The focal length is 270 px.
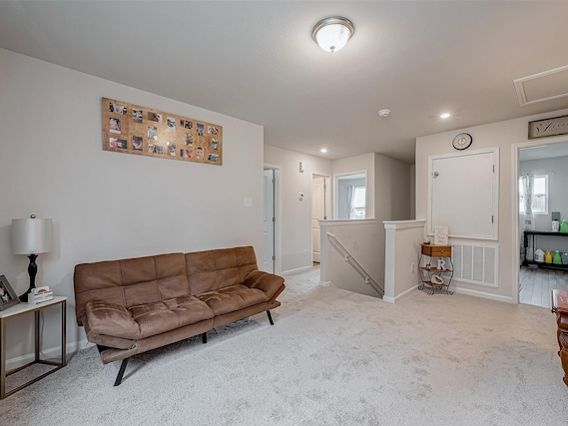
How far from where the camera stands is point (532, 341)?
8.03ft

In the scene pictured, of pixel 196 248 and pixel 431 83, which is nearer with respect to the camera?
pixel 431 83

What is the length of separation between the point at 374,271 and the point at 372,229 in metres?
0.86

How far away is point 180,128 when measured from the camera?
9.99ft

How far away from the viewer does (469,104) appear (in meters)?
3.03

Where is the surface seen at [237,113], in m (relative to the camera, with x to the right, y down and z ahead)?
(-0.59, -1.25, 3.39)

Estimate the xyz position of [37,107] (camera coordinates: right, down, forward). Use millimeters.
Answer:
(-2019, -867, 2243)

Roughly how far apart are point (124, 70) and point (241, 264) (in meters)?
2.21

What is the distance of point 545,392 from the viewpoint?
5.73 ft

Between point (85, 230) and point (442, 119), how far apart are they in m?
4.28

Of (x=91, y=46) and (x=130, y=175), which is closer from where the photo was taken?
(x=91, y=46)

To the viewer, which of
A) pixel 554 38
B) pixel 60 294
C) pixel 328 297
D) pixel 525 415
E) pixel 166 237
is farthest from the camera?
pixel 328 297

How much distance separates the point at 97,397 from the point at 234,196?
7.64ft

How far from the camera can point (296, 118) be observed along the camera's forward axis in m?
3.56

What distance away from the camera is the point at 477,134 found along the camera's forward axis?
3.79m

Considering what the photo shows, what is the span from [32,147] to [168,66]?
1274 millimetres

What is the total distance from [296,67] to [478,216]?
11.0 feet

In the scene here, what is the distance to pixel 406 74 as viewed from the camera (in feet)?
7.79

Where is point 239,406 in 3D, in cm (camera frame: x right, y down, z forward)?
(-28, 120, 167)

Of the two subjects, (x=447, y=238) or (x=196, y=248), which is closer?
(x=196, y=248)

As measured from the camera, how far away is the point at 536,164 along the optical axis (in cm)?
617

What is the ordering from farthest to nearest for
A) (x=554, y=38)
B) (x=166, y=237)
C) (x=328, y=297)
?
1. (x=328, y=297)
2. (x=166, y=237)
3. (x=554, y=38)

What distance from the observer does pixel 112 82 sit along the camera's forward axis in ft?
8.51
